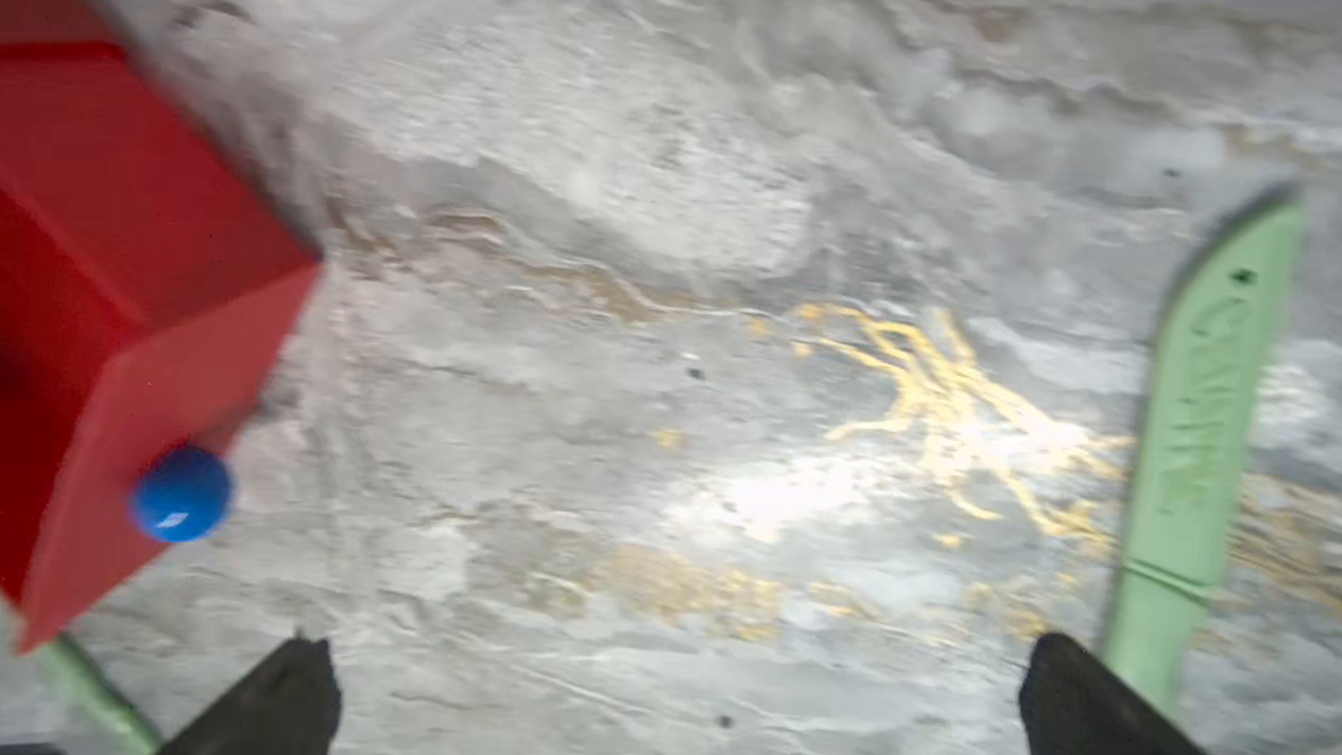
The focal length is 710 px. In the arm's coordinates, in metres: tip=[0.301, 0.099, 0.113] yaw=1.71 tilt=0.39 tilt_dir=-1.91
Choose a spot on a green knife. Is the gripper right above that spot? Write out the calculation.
Green knife: pixel (1220, 321)
Where the gripper would land: (824, 367)
Gap right in the image ≈ 0.084 m
Gap up in the image ≈ 0.025 m
Image right, in the arm's axes = (cos(yaw), sin(yaw)) = (cos(1.71), sin(1.71)) = (-0.139, 0.990)
Image up, in the arm's axes = (-sin(yaw), cos(yaw)) = (-0.990, -0.139)
Move = gap right · image right + gap up · image up = 0.084 · (-0.139, 0.990) + 0.025 · (-0.990, -0.139) = (-0.036, 0.080) m
New position = tip + move = (0.301, 0.099) + (-0.036, 0.080) = (0.265, 0.179) m
Length of the move = √((-0.036)² + 0.080²) = 0.088 m
Lined up (within 0.02 m)? 0.088 ≥ 0.02, so no
